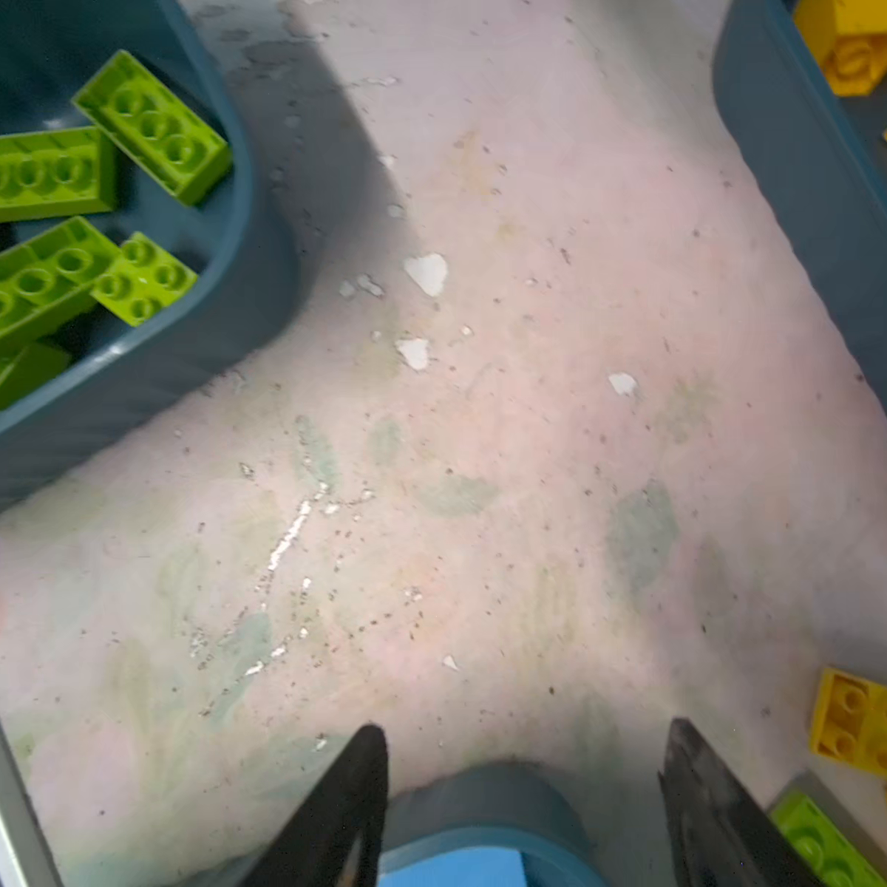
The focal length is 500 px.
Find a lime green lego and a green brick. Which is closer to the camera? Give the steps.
Lime green lego: pixel (128, 103), depth: about 22.4 cm
Green brick: pixel (14, 297), depth: about 19.8 cm
Compare the depths: 19.8 < 22.4
Closer to the camera: green brick
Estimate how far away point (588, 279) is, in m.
0.228
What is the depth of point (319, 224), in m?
0.231
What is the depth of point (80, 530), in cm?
22.0
